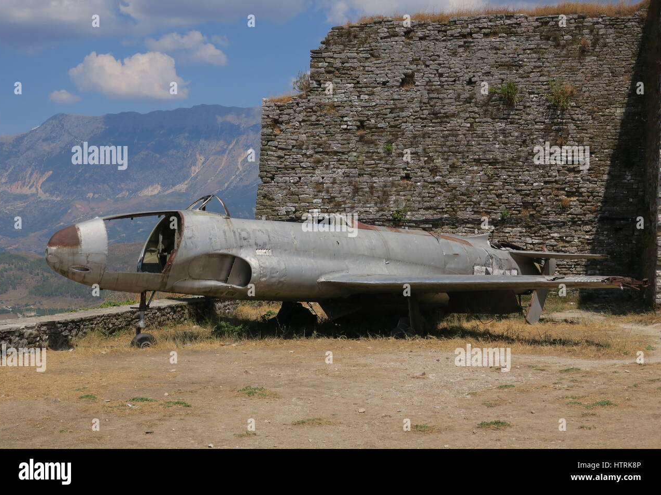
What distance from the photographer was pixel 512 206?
20.8m

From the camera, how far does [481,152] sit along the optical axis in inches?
826

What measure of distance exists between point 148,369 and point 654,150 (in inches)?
588

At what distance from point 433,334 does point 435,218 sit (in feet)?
24.4

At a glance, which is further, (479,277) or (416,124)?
(416,124)

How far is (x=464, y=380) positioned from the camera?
9.36m

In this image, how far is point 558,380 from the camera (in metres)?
9.23

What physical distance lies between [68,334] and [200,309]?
14.6 feet

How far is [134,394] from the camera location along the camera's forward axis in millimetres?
8372

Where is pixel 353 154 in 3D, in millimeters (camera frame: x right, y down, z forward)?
(769, -3069, 21548)

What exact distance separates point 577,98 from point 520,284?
10.5m

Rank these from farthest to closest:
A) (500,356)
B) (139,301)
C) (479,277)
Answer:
(139,301)
(479,277)
(500,356)

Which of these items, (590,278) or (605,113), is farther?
(605,113)

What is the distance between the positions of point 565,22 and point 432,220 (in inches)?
298

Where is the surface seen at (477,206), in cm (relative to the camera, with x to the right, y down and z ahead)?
(471, -130, 2093)

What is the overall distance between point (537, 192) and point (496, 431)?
15385 millimetres

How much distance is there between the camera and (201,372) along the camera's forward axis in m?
9.98

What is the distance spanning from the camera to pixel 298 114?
21780mm

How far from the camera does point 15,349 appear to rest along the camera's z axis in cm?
1146

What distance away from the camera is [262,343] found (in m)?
12.9

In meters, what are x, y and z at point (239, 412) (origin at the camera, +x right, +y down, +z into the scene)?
(-1.03, 1.88, 7.43)
